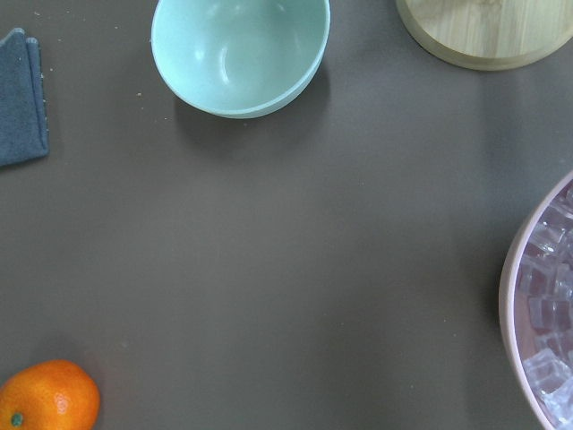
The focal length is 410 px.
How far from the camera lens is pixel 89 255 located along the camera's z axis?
0.365 meters

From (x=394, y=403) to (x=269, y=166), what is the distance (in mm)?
207

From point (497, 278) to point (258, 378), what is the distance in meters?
0.197

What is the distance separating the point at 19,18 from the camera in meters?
0.408

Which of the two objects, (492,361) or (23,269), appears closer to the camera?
(492,361)

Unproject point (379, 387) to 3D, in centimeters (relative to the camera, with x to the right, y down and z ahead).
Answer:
(6.9, 13.0, 31.0)

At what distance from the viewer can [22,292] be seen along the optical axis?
0.373 m

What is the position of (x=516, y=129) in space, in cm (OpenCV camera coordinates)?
(17.4, -6.4, 31.5)

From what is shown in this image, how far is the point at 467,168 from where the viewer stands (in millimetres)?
317

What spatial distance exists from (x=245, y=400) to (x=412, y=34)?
321mm

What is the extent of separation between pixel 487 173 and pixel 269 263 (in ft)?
0.600

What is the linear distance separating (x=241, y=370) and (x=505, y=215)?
0.773ft

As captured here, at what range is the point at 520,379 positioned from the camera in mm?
207

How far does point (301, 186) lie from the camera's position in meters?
0.338

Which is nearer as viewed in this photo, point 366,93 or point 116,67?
point 366,93

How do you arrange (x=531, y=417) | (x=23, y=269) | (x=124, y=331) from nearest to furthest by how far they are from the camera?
(x=531, y=417)
(x=124, y=331)
(x=23, y=269)

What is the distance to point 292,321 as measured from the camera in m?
0.327

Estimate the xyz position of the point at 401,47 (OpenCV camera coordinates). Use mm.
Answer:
(93, -135, 337)

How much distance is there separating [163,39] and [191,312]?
8.55 inches

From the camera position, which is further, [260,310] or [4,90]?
[4,90]

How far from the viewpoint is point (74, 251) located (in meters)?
0.368

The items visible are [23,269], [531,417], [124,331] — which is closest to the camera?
[531,417]

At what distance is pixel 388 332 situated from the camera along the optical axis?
0.314 metres
